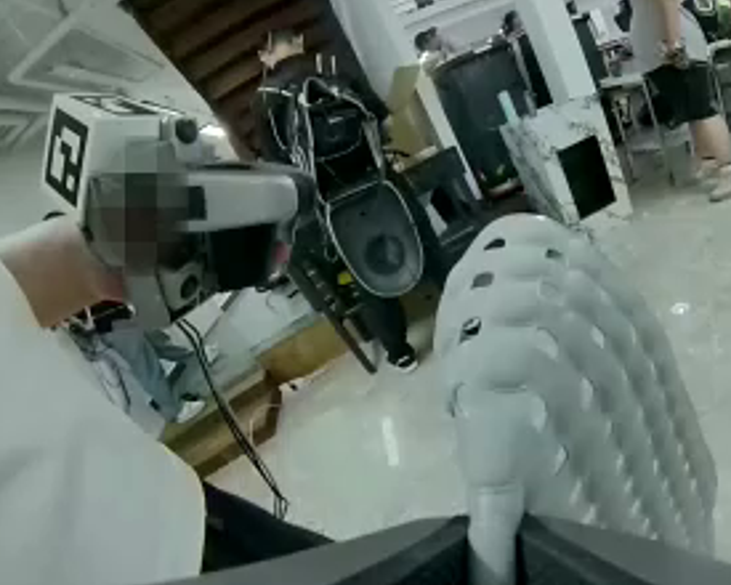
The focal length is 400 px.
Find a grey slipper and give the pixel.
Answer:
(578, 378)

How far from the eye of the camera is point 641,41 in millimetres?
1761

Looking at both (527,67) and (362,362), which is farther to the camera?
(527,67)

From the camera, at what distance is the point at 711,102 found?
1595 mm

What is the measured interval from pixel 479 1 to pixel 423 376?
241.88 inches

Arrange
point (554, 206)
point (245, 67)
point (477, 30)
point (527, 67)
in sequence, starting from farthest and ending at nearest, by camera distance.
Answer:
1. point (477, 30)
2. point (245, 67)
3. point (527, 67)
4. point (554, 206)

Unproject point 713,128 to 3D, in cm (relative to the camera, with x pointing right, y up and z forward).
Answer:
(188.1, 100.3, 163.9)

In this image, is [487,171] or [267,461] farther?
[487,171]

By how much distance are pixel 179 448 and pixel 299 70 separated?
2.335 m

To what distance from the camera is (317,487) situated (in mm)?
1625

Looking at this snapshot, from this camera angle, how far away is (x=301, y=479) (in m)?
1.740

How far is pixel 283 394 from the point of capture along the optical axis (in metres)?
2.615

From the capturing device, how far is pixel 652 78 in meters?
1.810

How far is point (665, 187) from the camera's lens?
7.056 feet

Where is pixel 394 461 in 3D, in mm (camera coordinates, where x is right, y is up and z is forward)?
(90, -650, 1491)

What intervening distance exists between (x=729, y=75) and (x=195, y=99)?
422.9cm

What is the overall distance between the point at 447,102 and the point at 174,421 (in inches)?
113.74

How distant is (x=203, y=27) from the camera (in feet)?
9.622
